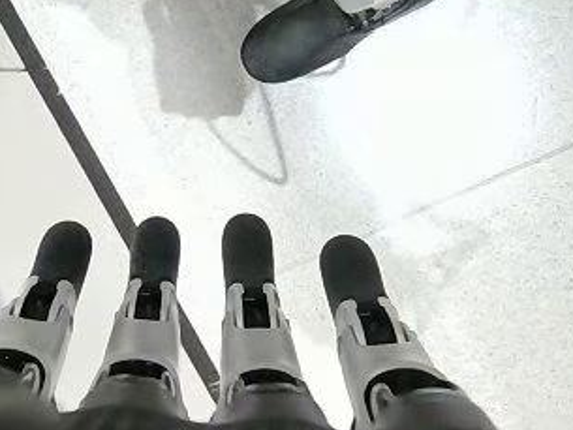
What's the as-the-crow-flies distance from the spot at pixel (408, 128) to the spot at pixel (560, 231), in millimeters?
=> 156 mm
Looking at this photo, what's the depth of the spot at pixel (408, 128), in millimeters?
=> 543 mm
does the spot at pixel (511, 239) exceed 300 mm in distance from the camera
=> yes
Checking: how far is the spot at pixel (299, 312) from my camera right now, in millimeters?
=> 585 mm
